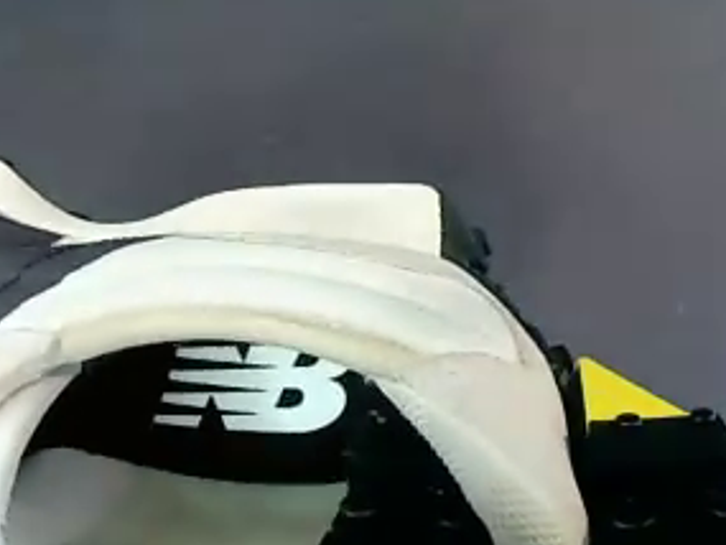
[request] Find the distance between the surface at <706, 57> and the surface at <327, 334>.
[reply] roughly 43.3cm
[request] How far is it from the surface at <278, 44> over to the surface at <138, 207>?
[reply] roughly 14.8cm
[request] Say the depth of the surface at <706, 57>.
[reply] roughly 34.9cm
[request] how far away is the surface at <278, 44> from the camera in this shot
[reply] roughly 34.4cm
